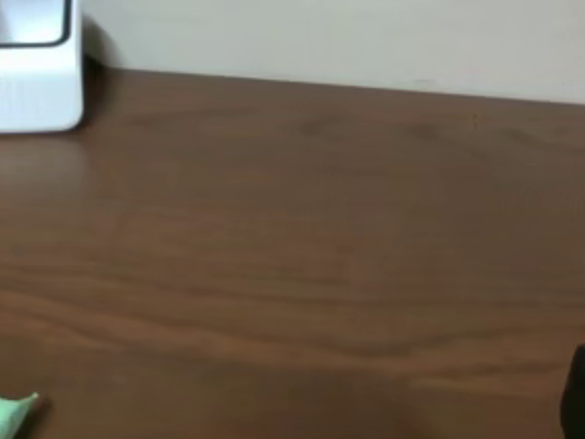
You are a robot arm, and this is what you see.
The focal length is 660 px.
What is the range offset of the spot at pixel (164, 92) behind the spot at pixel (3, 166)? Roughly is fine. 116 mm
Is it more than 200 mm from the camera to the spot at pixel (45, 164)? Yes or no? yes
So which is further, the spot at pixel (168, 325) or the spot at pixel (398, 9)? the spot at pixel (398, 9)
